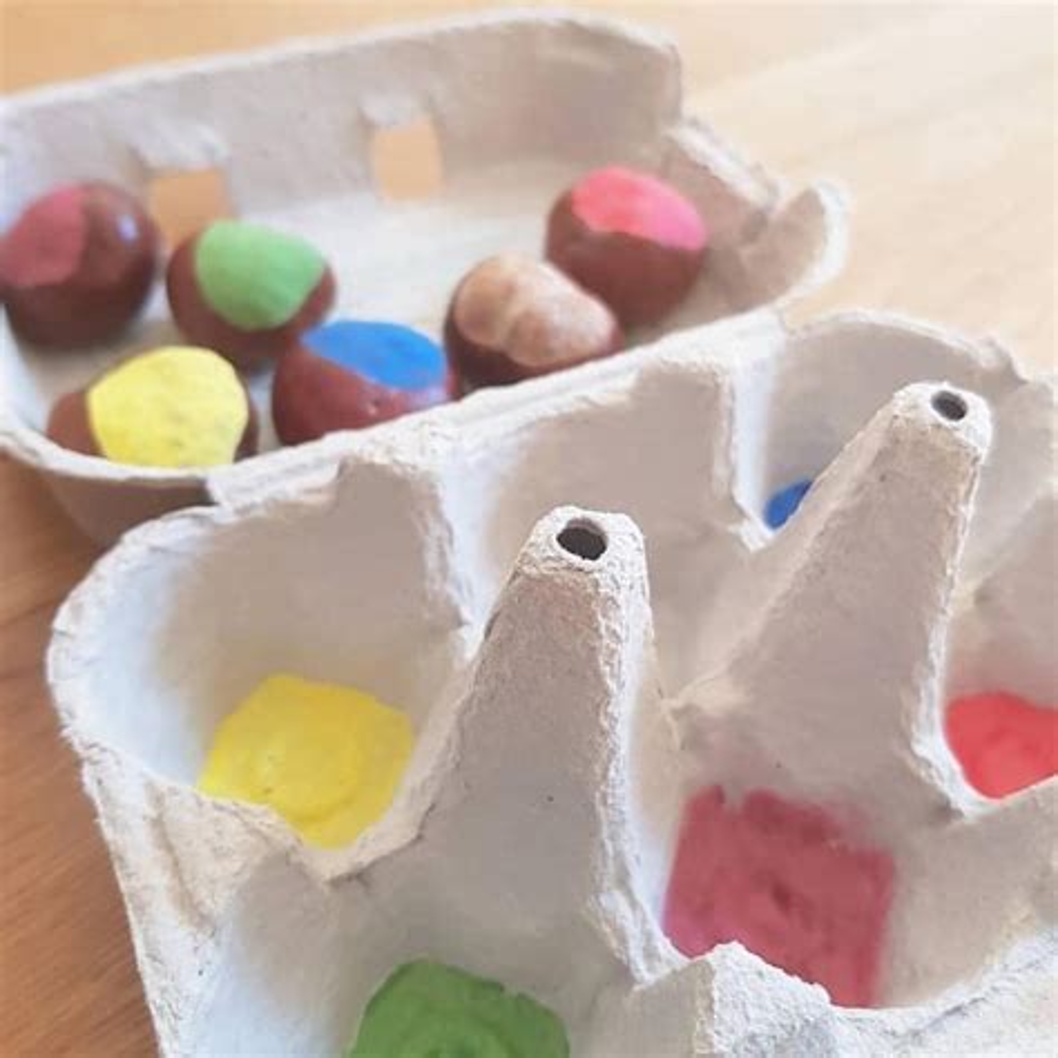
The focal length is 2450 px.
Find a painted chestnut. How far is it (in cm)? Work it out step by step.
Pixel: (161, 411)
Edge pixels: (50, 418), (253, 407)
Size in pixels = sqrt((253 - 50)**2 + (418 - 407)**2) = 203 px
Actual size ~ 3.2 cm
Depth = focal length * actual size / size in pixels = 2450 * 3.2 / 203 = 38.6 cm
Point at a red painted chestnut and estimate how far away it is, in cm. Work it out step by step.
Pixel: (628, 242)
Edge pixels: (563, 195), (690, 286)
Size in pixels = sqrt((690 - 563)**2 + (286 - 195)**2) = 156 px
Actual size ~ 2.8 cm
Depth = focal length * actual size / size in pixels = 2450 * 2.8 / 156 = 44.0 cm
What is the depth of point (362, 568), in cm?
36.7
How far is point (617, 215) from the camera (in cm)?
43.3
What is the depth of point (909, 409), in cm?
32.4
